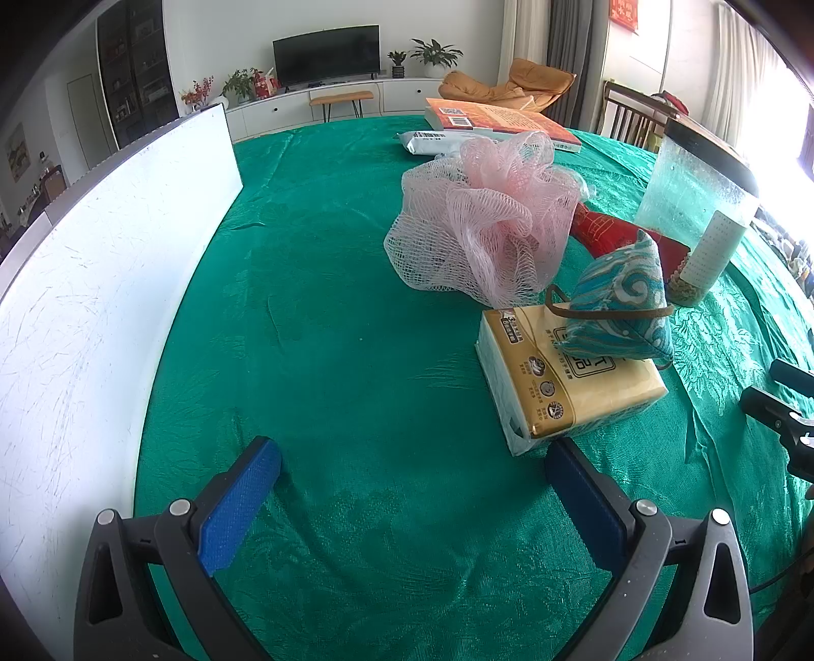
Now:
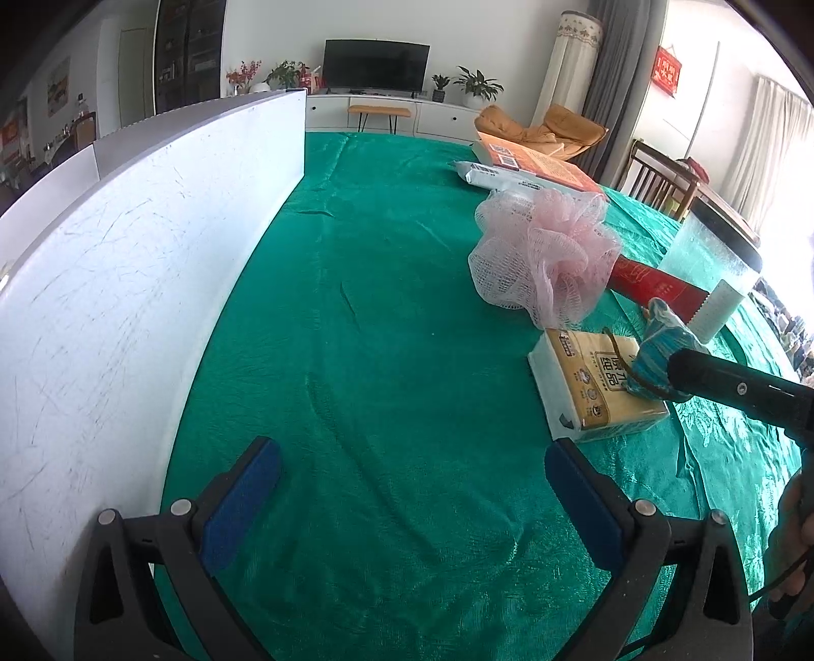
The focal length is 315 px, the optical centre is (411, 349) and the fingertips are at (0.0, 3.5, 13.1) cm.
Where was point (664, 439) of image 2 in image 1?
[667, 419]
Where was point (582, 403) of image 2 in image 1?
[532, 404]
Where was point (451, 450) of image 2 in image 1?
[382, 477]
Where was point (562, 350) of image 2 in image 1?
[506, 335]
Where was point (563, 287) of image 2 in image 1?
[513, 252]
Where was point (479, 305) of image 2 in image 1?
[414, 293]
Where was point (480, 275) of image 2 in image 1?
[399, 260]
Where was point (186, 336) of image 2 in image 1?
[126, 392]
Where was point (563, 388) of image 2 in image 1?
[509, 385]
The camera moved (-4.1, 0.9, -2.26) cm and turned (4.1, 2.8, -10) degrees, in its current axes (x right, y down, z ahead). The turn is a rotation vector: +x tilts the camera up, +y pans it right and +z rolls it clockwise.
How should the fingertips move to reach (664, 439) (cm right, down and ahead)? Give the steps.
Match in image 1: (667, 419)
Lens distortion: significant, but it mostly cancels in the depth
Without the rotation = (667, 419) rotated by (-4.1, -2.8, 10) degrees = (630, 482)
Parallax in y = 482 − 439 = 43 px
Pixels from centre = 482 − 349 = 133 px
Depth = (focal length × move down − pixels from centre × move ahead) / parallax = (315 × 0.9 − 133 × (-2.26)) / 43 = (283.5 − (-300.58)) / 43 = 584.08 / 43 = 13.6 cm
Right of the camera ≈ 15.0 cm
Down from the camera ≈ 5.4 cm
From the fingertips = (right, down, depth) − fingertips = (15.0, 5.4, 13.6) − (0.0, 3.5, 13.1) = (15.0, 1.9, 0.5) cm
If I closed now, would that point be between the fingertips? no
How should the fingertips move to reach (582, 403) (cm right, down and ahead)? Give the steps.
Match in image 1: (532, 404)
Lens distortion: too large to triangulate
Depth ≈ 12.1 cm
Right of the camera ≈ 7.4 cm
Down from the camera ≈ 2.4 cm
From the fingertips = (right, down, depth) − fingertips = (7.4, 2.4, 12.1) − (0.0, 3.5, 13.1) = (7.4, -1.1, -1.0) cm
If I closed now, would that point be between the fingertips? no
